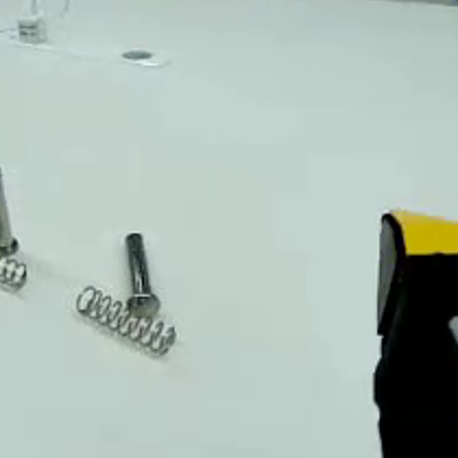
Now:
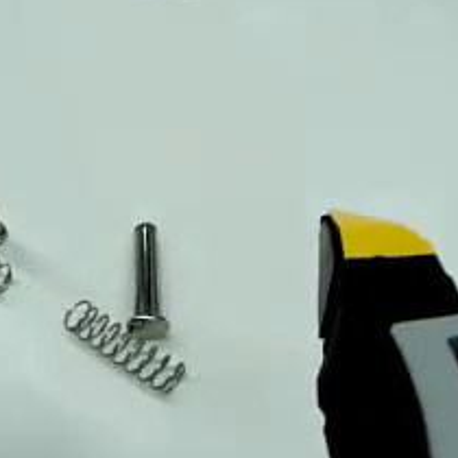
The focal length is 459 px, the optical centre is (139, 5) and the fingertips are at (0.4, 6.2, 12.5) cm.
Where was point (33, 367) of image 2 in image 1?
[49, 347]
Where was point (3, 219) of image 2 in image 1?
[14, 234]
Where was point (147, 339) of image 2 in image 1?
[143, 314]
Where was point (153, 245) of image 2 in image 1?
[141, 248]
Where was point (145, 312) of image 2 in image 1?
[140, 293]
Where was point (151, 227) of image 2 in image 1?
[139, 236]
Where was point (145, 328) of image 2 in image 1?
[141, 305]
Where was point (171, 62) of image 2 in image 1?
[146, 119]
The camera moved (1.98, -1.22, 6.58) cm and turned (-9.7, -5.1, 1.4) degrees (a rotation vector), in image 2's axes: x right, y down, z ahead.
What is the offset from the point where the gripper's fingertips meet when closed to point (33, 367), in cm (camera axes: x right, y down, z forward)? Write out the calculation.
In image 1: (49, 347)
Lens distortion: too large to triangulate
Estimated depth ≈ 13.5 cm
Right of the camera ≈ -4.1 cm
Down from the camera ≈ 14.2 cm
Offset = (right, down, depth) - fingertips = (-4.1, 14.2, 13.5) - (0.4, 6.2, 12.5) = (-4.5, 8.0, 1.0) cm
Between the fingers? no
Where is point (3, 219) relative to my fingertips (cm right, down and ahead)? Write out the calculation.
In image 1: (14, 234)
Lens distortion: too large to triangulate
Estimated depth ≈ 21.5 cm
Right of the camera ≈ -7.1 cm
Down from the camera ≈ 11.2 cm
Offset = (right, down, depth) - fingertips = (-7.1, 11.2, 21.5) - (0.4, 6.2, 12.5) = (-7.5, 5.0, 9.0) cm
Between the fingers? no
